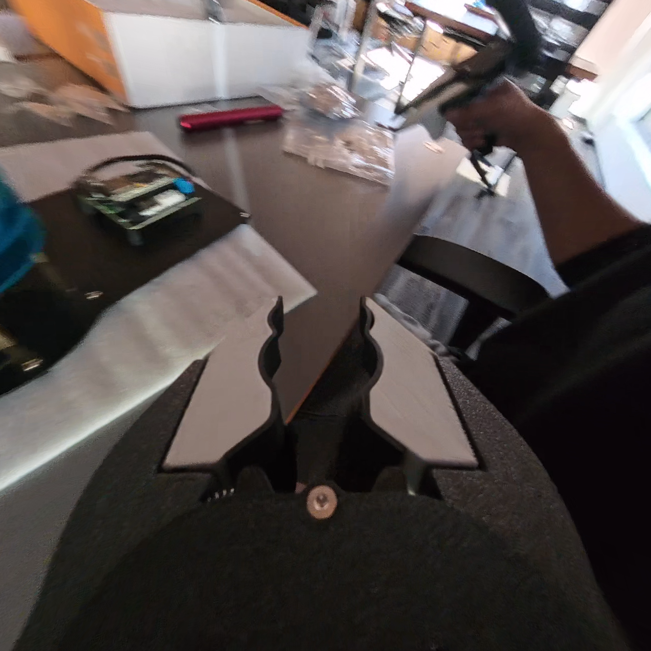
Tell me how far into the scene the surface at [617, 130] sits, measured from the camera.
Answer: 325.7 cm.
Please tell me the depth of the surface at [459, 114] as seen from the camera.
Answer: 40.5 cm.
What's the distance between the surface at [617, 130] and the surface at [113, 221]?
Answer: 524.9 cm.
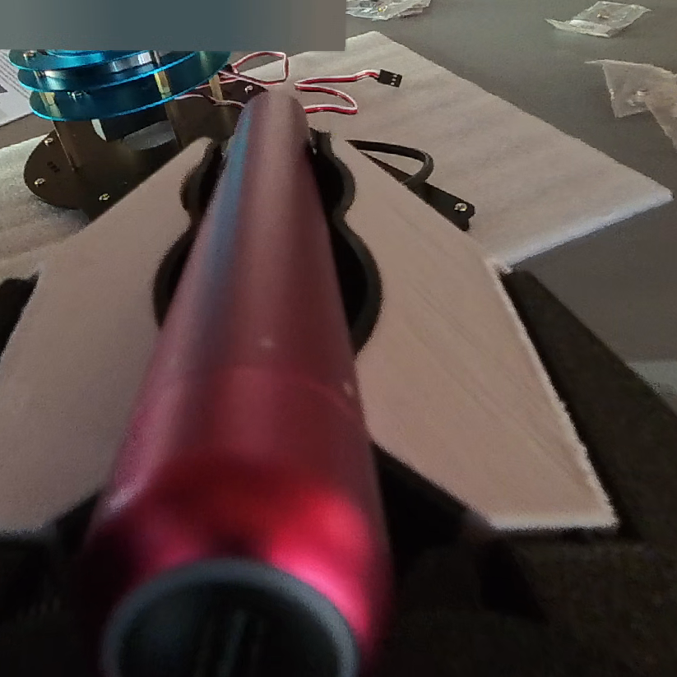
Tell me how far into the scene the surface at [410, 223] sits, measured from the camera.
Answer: 10.4 cm.
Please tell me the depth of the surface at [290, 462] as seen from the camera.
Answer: 4.5 cm.
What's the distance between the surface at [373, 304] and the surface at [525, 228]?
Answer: 21.2 cm.
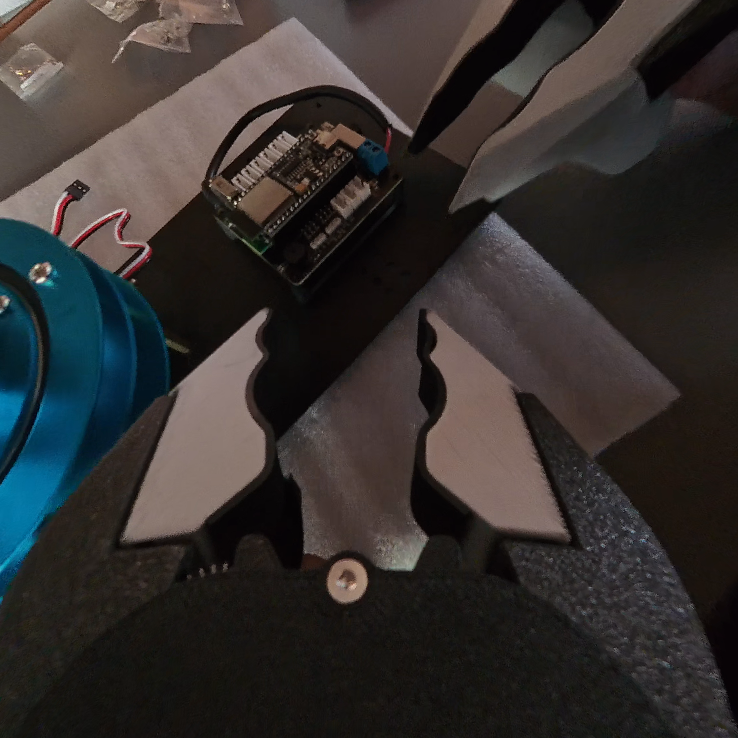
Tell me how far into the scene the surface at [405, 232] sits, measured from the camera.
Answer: 16.8 cm.
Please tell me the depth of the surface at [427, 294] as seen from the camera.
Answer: 16.5 cm.
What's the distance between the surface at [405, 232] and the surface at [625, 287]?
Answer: 9.8 cm.
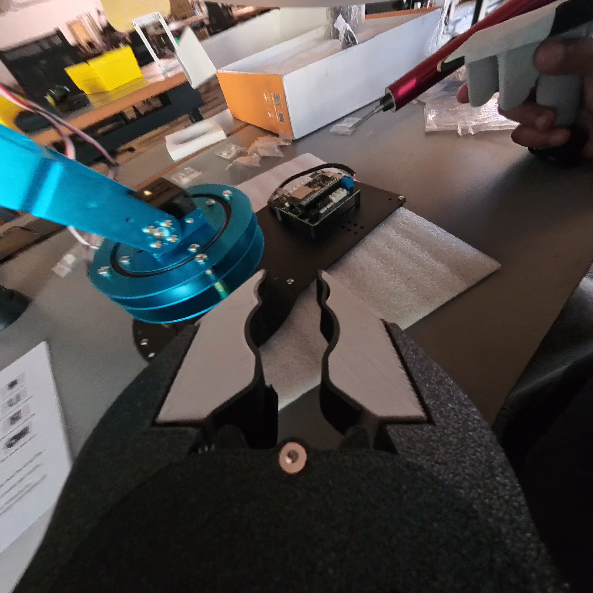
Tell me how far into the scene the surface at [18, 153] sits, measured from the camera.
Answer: 9.6 cm.
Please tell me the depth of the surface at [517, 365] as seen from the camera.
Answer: 15.4 cm.
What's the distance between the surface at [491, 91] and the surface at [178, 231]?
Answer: 30.9 cm.
